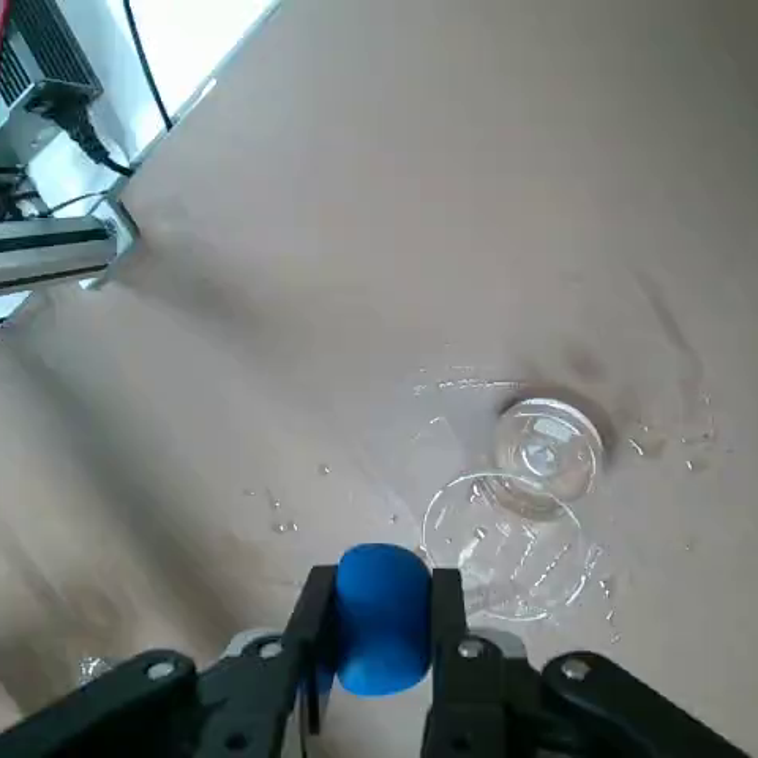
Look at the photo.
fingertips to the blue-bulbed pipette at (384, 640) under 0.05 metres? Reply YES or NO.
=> YES
